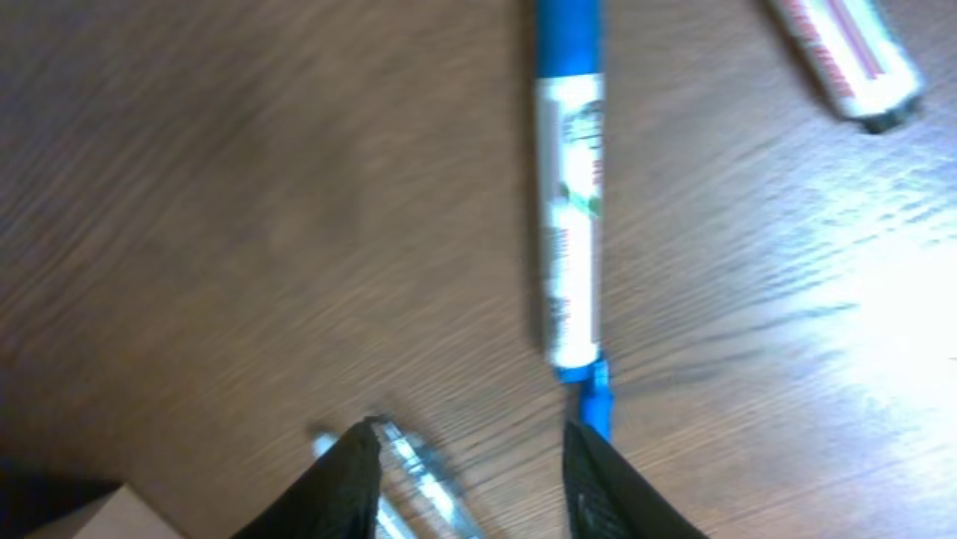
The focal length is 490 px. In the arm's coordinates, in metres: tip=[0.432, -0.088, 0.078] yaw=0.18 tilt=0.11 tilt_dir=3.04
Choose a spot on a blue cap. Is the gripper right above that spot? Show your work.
Blue cap: at (573, 51)
Going straight down, the gripper lands at: (499, 273)
Error right in the picture ~ 0.019 m
Error up in the picture ~ 0.073 m
Picture right, in the arm's axes = (cos(yaw), sin(yaw)) = (cos(0.18), sin(0.18)) = (0.984, 0.179)
Picture up, in the arm's axes = (-sin(yaw), cos(yaw)) = (-0.179, 0.984)
Move = error right * picture right + error up * picture up = 0.019 * (0.984, 0.179) + 0.073 * (-0.179, 0.984) = (0.006, 0.075) m
New position = tip + move = (0.432, -0.088) + (0.006, 0.075) = (0.438, -0.013) m
Distance to move = sqrt(0.006**2 + 0.075**2) = 0.075 m
Lined up (within 0.02 m)? 0.075 >= 0.02, so no
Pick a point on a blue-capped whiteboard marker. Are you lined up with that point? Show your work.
Blue-capped whiteboard marker: at (570, 87)
Going straight down, the gripper lands at: (499, 273)
Error right in the picture ~ 0.020 m
Error up in the picture ~ 0.064 m
Picture right, in the arm's axes = (cos(yaw), sin(yaw)) = (cos(0.18), sin(0.18)) = (0.984, 0.179)
Picture up, in the arm's axes = (-sin(yaw), cos(yaw)) = (-0.179, 0.984)
Move = error right * picture right + error up * picture up = 0.020 * (0.984, 0.179) + 0.064 * (-0.179, 0.984) = (0.008, 0.067) m
New position = tip + move = (0.432, -0.088) + (0.008, 0.067) = (0.440, -0.021) m
Distance to move = sqrt(0.008**2 + 0.067**2) = 0.067 m
Lined up (within 0.02 m)? 0.067 >= 0.02, so no
